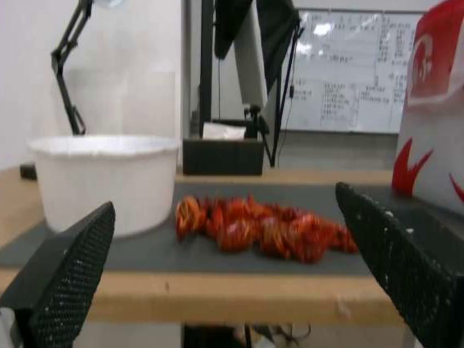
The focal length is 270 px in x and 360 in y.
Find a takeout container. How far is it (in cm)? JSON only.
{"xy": [86, 171], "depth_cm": 32.5}
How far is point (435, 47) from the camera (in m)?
0.491
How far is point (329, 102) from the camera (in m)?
2.565
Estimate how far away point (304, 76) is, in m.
2.539
